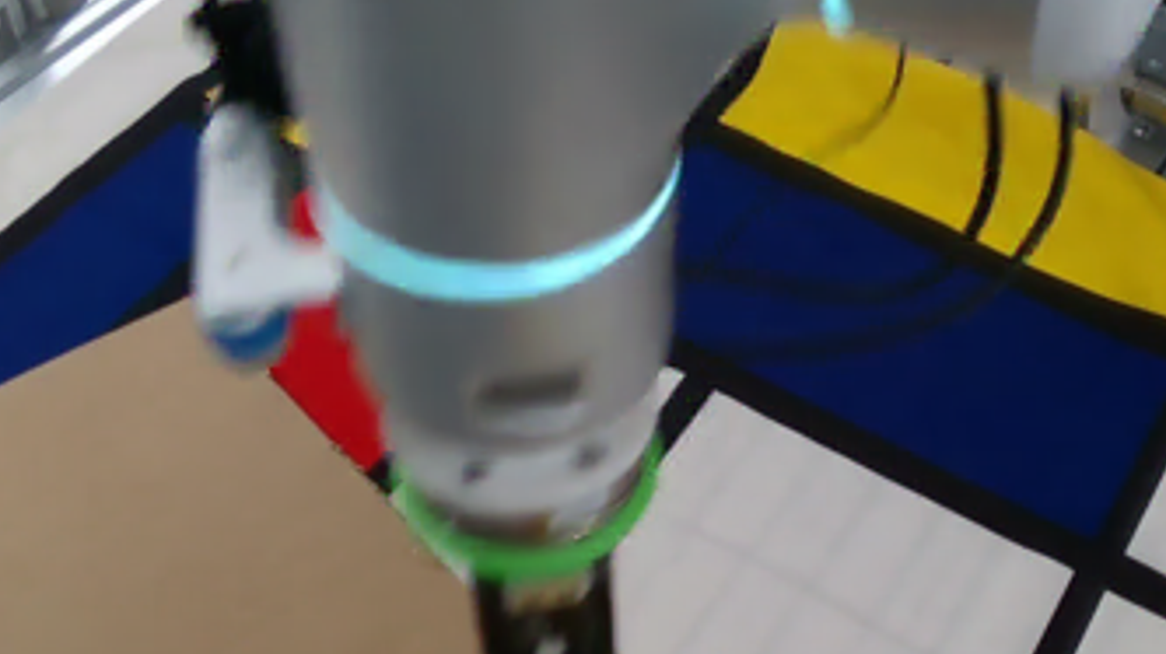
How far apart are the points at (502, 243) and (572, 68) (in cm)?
5.4
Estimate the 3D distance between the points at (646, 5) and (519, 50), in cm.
3.5
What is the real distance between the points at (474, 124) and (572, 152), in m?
0.026
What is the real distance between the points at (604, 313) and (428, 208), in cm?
6.5
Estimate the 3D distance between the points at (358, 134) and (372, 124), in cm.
0.7
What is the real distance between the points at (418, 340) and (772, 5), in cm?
13.6
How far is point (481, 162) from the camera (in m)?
0.381
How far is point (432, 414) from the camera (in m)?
0.458
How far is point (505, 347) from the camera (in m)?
0.431
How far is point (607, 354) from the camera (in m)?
0.453
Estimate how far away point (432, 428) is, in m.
0.462
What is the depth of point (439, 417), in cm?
45.8
